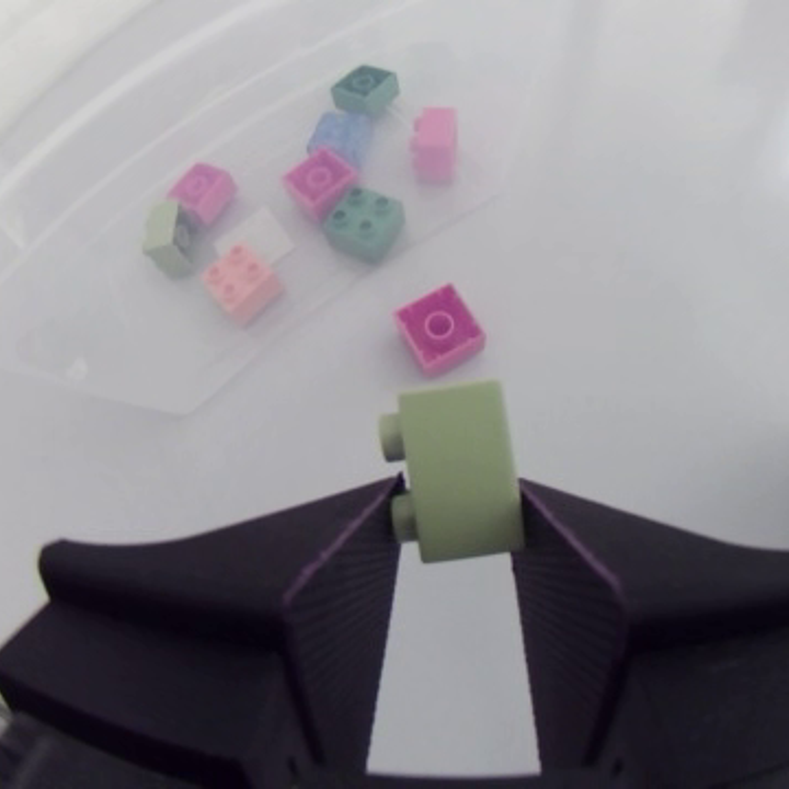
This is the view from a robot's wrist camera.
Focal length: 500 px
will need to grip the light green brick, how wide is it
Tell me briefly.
Somewhere near 2.0 cm.

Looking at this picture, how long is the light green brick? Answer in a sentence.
I'd guess 3.2 cm.

